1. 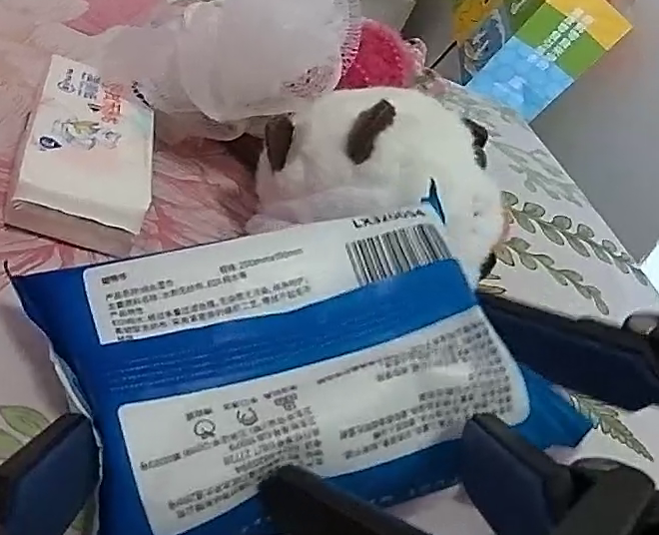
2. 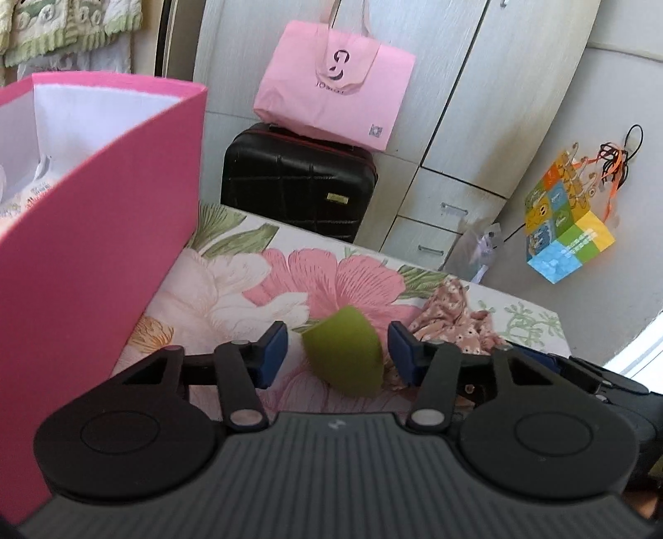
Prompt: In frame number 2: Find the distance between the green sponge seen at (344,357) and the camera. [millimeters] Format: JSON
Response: {"result_mm": 154}

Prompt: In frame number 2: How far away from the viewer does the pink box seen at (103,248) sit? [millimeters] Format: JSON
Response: {"result_mm": 105}

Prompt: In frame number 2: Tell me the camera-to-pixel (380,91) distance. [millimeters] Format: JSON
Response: {"result_mm": 623}

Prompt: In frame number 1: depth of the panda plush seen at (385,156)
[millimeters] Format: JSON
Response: {"result_mm": 222}

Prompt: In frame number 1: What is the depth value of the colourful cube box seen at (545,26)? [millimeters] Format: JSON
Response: {"result_mm": 796}

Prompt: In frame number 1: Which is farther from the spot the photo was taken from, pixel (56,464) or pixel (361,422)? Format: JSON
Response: {"result": "pixel (361,422)"}

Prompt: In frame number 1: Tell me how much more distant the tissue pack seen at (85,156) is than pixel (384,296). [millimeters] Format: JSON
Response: {"result_mm": 44}

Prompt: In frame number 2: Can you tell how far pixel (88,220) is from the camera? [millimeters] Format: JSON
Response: {"result_mm": 89}

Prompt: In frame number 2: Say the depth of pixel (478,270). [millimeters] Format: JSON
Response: {"result_mm": 926}

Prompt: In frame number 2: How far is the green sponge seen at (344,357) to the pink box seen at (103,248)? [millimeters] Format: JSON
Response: {"result_mm": 127}

